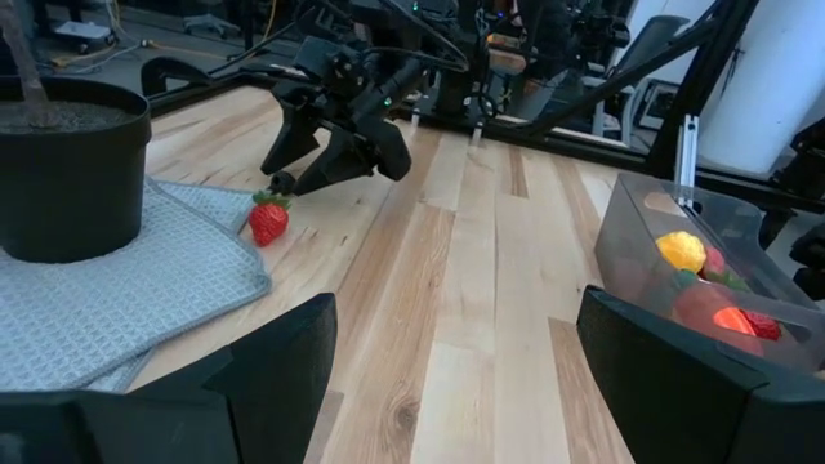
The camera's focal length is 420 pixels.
[INFO] claw alignment to the red strawberry at 766,326: Right: 21.7 cm / down: 9.2 cm.
[INFO] the black pot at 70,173 lateral position vs fingertips: Left: 22.6 cm.
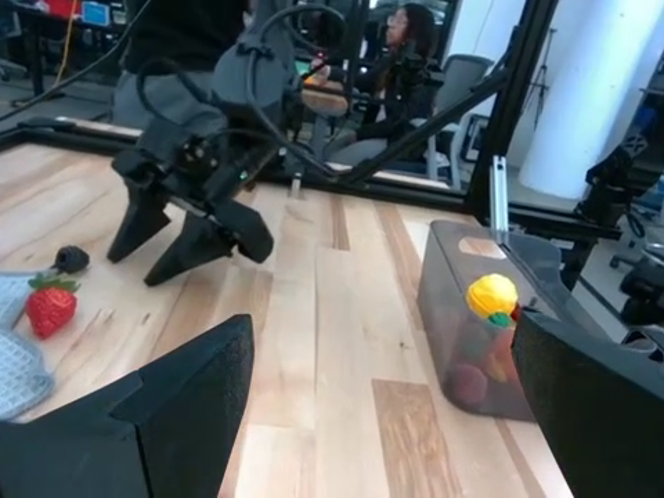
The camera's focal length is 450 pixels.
[INFO] the strawberry at 50,306 lateral position vs fingertips: Left: 22.4 cm.
